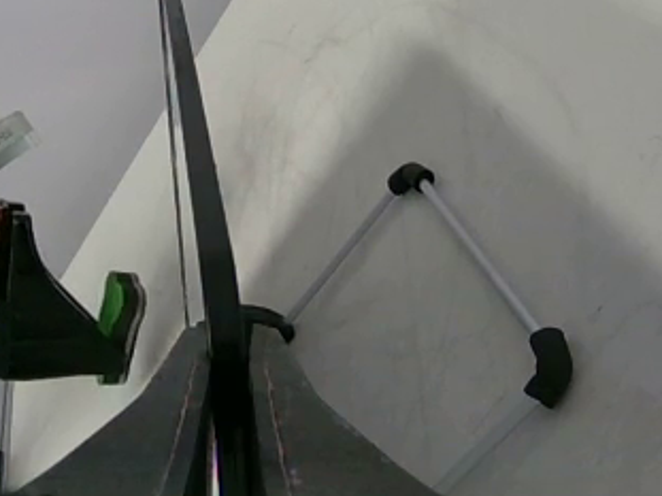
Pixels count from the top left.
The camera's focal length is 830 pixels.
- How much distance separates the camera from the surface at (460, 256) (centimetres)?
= 33.6
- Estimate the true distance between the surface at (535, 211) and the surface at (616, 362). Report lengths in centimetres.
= 7.5
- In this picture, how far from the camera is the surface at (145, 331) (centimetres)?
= 58.6
